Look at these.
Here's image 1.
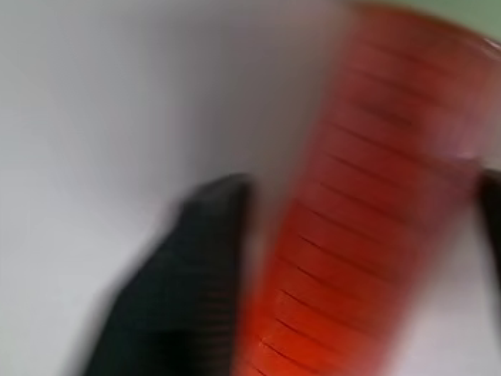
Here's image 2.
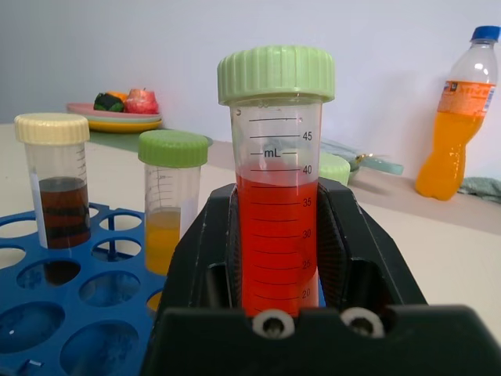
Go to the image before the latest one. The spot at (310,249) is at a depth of 99 millimeters.
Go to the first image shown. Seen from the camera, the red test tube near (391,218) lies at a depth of 92 millimeters.
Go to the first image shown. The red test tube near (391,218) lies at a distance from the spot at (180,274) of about 36 millimeters.
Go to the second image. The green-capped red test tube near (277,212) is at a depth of 86 millimeters.
